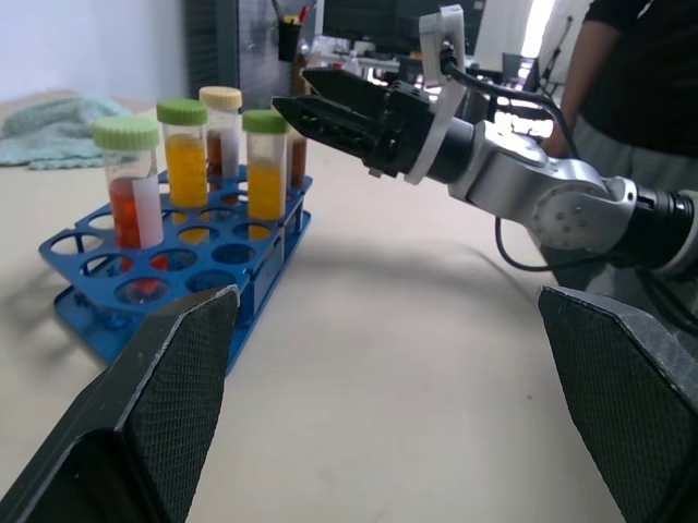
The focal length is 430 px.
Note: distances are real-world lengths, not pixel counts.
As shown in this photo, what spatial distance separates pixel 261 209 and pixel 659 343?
0.283 metres

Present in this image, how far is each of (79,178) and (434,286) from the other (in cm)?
39.7

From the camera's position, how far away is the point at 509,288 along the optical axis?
0.365 metres

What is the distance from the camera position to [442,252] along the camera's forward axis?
408 mm

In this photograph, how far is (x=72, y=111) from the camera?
0.542m

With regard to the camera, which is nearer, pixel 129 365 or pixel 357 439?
pixel 129 365

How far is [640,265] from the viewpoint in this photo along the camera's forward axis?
0.302m

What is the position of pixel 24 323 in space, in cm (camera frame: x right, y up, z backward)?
(-19.9, -3.8, -25.9)

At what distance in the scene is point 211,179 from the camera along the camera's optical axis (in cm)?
38.3

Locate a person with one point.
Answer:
[633,65]

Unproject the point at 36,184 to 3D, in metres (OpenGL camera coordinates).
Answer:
(-0.324, 0.079, -0.438)

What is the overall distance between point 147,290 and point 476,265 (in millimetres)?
275

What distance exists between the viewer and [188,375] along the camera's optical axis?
0.243 ft

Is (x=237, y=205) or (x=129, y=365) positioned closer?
(x=129, y=365)

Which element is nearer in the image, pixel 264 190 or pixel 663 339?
pixel 663 339

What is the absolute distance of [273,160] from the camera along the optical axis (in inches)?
11.94

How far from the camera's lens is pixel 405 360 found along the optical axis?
27.1 cm

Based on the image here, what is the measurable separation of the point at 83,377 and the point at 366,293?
0.626ft
